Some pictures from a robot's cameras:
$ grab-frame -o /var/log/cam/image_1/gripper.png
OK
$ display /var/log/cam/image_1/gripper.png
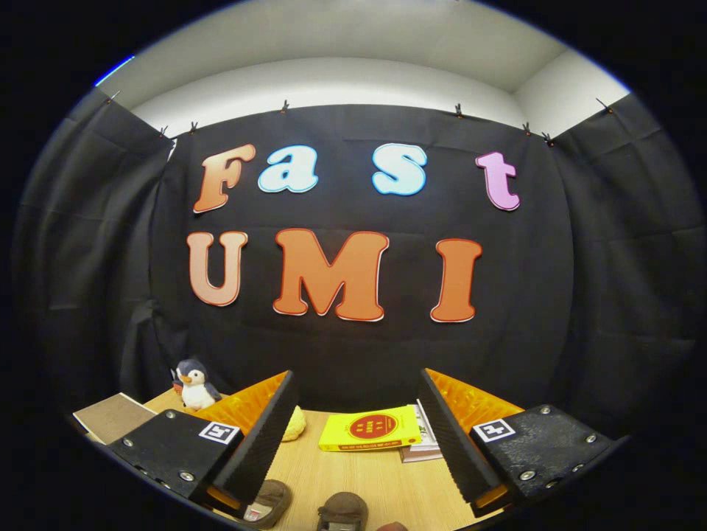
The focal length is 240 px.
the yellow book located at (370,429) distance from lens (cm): 51.6
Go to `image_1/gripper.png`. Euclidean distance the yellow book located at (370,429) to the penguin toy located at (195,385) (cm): 55.9
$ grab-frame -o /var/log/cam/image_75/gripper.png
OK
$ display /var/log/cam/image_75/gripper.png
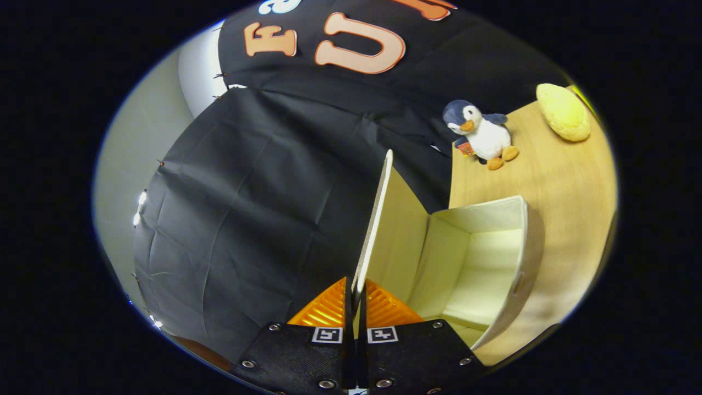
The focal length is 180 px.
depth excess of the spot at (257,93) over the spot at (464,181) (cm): 32.8
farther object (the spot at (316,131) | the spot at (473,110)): spot at (316,131)
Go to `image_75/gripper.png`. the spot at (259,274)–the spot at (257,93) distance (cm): 115.1
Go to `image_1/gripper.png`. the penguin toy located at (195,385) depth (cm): 55.6
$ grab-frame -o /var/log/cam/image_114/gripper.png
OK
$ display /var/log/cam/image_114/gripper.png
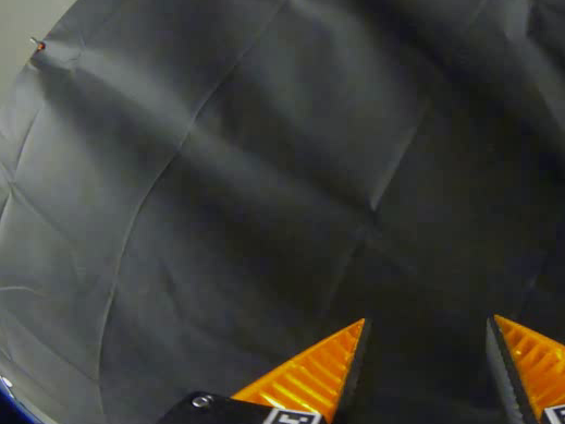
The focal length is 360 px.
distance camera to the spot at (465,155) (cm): 62.8
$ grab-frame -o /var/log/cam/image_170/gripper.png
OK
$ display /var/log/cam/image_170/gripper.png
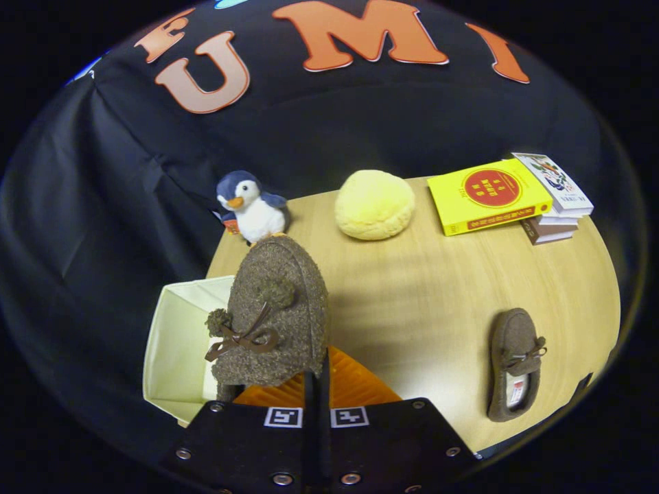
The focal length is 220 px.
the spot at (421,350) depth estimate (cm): 31.0
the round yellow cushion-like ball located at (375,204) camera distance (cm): 41.1
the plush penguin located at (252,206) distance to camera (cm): 49.3
